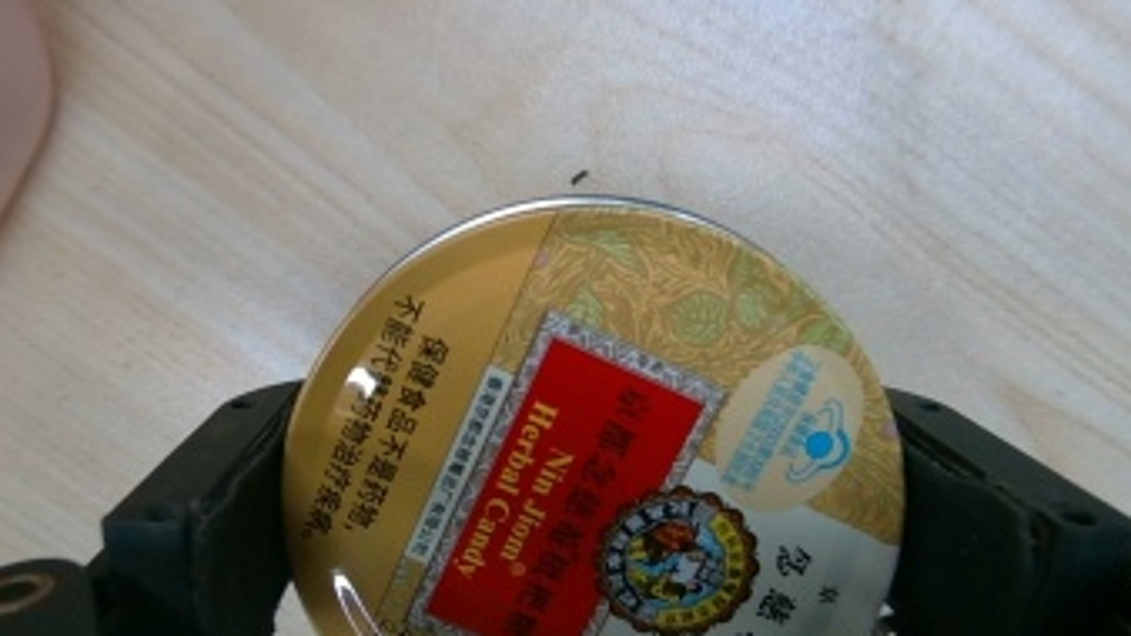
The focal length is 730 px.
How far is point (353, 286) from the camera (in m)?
0.122
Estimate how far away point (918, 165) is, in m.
0.114
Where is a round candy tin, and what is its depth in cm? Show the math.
Pixel: (593, 477)
Opposite edges: (286, 487), (901, 487)
Size in pixels = 901 - 286 = 615 px
Real size ~ 6.1 cm
Depth = focal length * real size / size in pixels = 730 * 6.1 / 615 = 7.2 cm
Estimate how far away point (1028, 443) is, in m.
0.120
